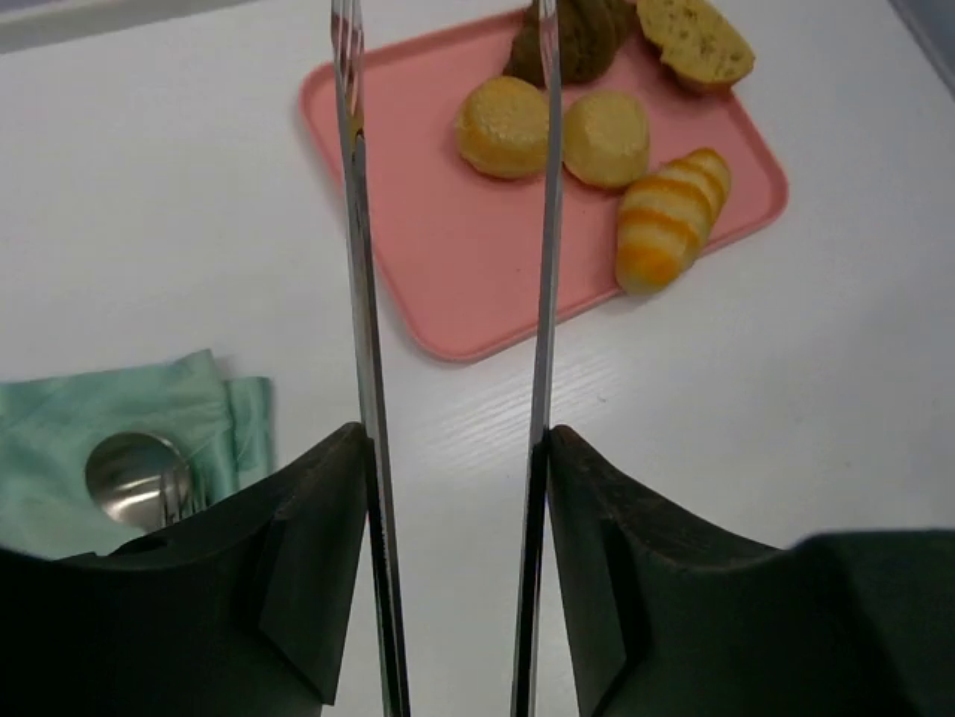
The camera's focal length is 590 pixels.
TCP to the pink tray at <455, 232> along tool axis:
22.3 centimetres
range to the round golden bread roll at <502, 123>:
35.9 centimetres
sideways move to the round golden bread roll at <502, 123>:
right: 1.9 centimetres
